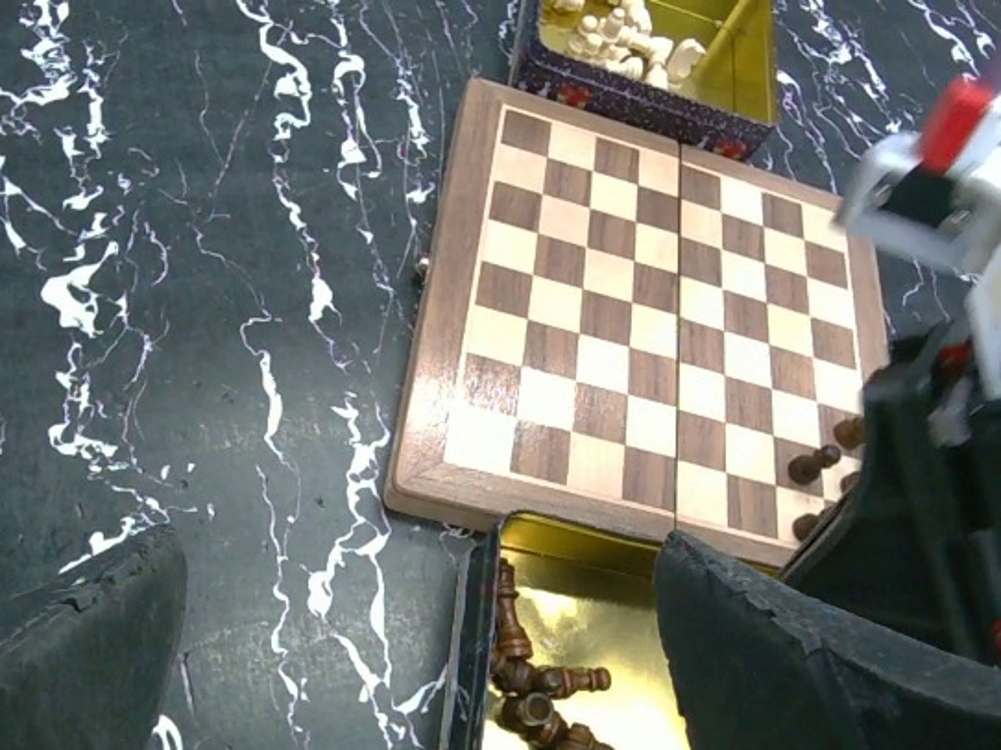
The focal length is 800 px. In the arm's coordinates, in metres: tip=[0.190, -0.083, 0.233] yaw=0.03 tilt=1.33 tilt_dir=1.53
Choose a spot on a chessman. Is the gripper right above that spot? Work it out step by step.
Chessman: at (534, 684)
Going straight down, the gripper lands at: (295, 705)
Offset right in the picture ≈ 0.102 m
Offset up in the picture ≈ 0.010 m
Picture right, in the arm's axes = (cos(yaw), sin(yaw)) = (cos(0.03), sin(0.03)) = (1.000, 0.030)
Picture up, in the arm's axes = (-sin(yaw), cos(yaw)) = (-0.030, 1.000)
Move = offset right × picture right + offset up × picture up = 0.102 × (1.000, 0.030) + 0.010 × (-0.030, 1.000) = (0.102, 0.013) m
New position = tip + move = (0.190, -0.083) + (0.102, 0.013) = (0.292, -0.070) m
Length of the move = √(0.102² + 0.013²) = 0.103 m
Lined up (within 0.02 m)? 0.103 ≥ 0.02, so no
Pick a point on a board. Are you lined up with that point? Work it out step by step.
Board: at (649, 346)
Going straight down, the gripper lands at: (295, 705)
Offset right in the picture ≈ 0.178 m
Offset up in the picture ≈ 0.193 m
Picture right, in the arm's axes = (cos(yaw), sin(yaw)) = (cos(0.03), sin(0.03)) = (1.000, 0.030)
Picture up, in the arm's axes = (-sin(yaw), cos(yaw)) = (-0.030, 1.000)
Move = offset right × picture right + offset up × picture up = 0.178 × (1.000, 0.030) + 0.193 × (-0.030, 1.000) = (0.172, 0.198) m
New position = tip + move = (0.190, -0.083) + (0.172, 0.198) = (0.362, 0.115) m
Length of the move = √(0.172² + 0.198²) = 0.262 m
Lined up (within 0.02 m)? 0.262 ≥ 0.02, so no
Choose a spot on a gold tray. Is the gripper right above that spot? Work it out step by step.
Gold tray: at (584, 568)
Going straight down, the gripper lands at: (295, 705)
Offset right in the picture ≈ 0.138 m
Offset up in the picture ≈ 0.070 m
Picture right, in the arm's axes = (cos(yaw), sin(yaw)) = (cos(0.03), sin(0.03)) = (1.000, 0.030)
Picture up, in the arm's axes = (-sin(yaw), cos(yaw)) = (-0.030, 1.000)
Move = offset right × picture right + offset up × picture up = 0.138 × (1.000, 0.030) + 0.070 × (-0.030, 1.000) = (0.136, 0.074) m
New position = tip + move = (0.190, -0.083) + (0.136, 0.074) = (0.326, -0.009) m
Length of the move = √(0.136² + 0.074²) = 0.155 m
Lined up (within 0.02 m)? 0.155 ≥ 0.02, so no
